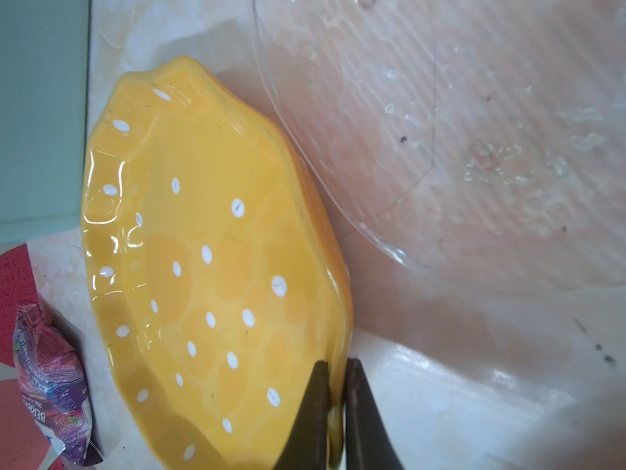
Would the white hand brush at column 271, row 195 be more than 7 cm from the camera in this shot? I'd need a view that shows the white hand brush, and this one doesn't.
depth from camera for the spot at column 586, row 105 6.0 cm
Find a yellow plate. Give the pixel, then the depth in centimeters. column 200, row 264, 14.7 cm
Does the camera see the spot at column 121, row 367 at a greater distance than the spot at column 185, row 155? Yes
